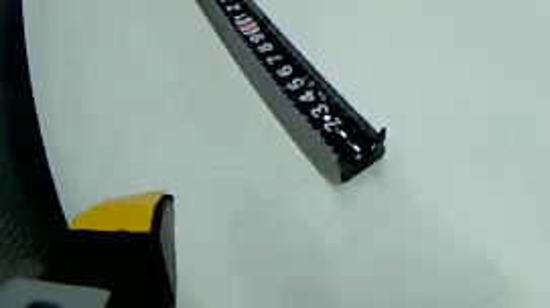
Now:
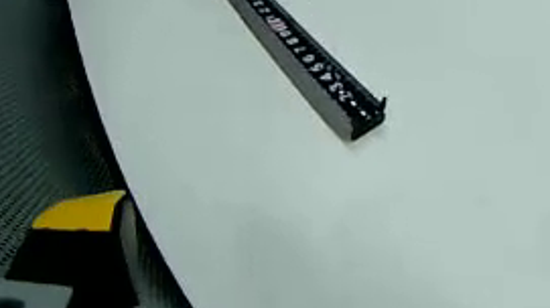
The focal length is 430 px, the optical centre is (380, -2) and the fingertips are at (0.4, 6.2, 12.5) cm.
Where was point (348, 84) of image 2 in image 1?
[335, 106]
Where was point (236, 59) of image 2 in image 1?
[202, 69]
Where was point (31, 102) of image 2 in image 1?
out of view
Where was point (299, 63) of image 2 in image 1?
[272, 78]
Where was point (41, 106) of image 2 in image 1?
out of view
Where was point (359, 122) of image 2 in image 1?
[349, 160]
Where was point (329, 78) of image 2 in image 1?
[312, 98]
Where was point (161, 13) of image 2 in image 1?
[120, 10]
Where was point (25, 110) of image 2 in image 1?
out of view
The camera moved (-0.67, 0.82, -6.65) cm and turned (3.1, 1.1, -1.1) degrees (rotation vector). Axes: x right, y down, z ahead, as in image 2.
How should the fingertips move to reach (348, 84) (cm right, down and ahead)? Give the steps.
Same point in image 1: (335, 106)
Lens distortion: small
Corrected for the turn = (335, 106) rotated by (-3.1, -1.1, 1.1) degrees = (324, 130)
Shift in y = 130 - 84 = 46 px
Pixels from centre = 130 - (-2) = 132 px
Depth = (focal length * move down - pixels from centre * move ahead) / shift = (430 * 0.82 - 132 * (-6.65)) / 46 = (352.6 - (-877.8)) / 46 = 1230.4 / 46 = 26.7 cm
Right of the camera = (x - centre x) * depth / focal length = (348 - 380) * 26.7 / 430 = -2.0 cm
Down from the camera = (y - centre y) * depth / focal length = (84 - (-2)) * 26.7 / 430 = 5.3 cm
Offset = (right, down, depth) - fingertips = (-2.0, 5.3, 26.7) - (0.4, 6.2, 12.5) = (-2.4, -0.9, 14.2) cm
Between the fingers? no
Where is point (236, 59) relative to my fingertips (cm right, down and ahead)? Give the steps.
Same point in image 1: (202, 69)
Lens distortion: too large to triangulate
Depth ~ 28.4 cm
Right of the camera ~ -10.0 cm
Down from the camera ~ 4.2 cm
Offset = (right, down, depth) - fingertips = (-10.0, 4.2, 28.4) - (0.4, 6.2, 12.5) = (-10.4, -2.0, 15.9) cm
Between the fingers? no
